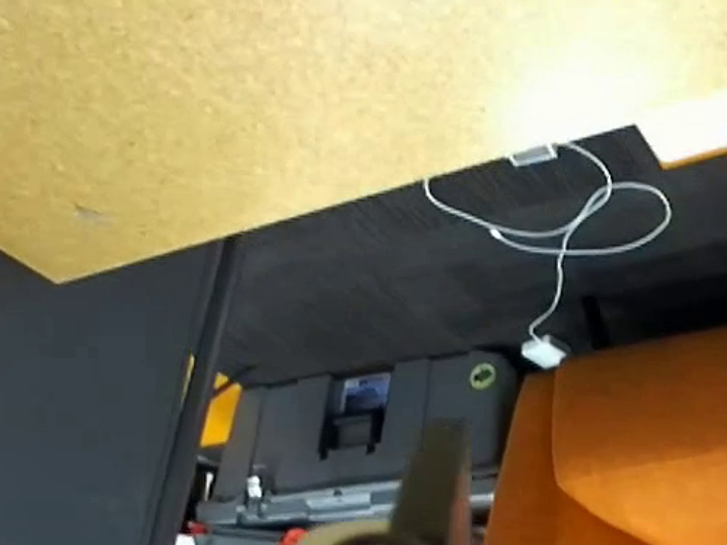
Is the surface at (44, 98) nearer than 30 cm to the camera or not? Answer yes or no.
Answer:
No.
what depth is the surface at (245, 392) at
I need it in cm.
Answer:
Depth: 274 cm.
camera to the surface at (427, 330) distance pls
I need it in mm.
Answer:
Approximately 2360 mm.
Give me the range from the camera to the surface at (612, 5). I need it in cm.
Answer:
The depth is 45 cm.
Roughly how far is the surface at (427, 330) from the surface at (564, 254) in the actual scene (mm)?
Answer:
I'd say 466 mm.
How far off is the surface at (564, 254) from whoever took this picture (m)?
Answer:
1.99 m, roughly.
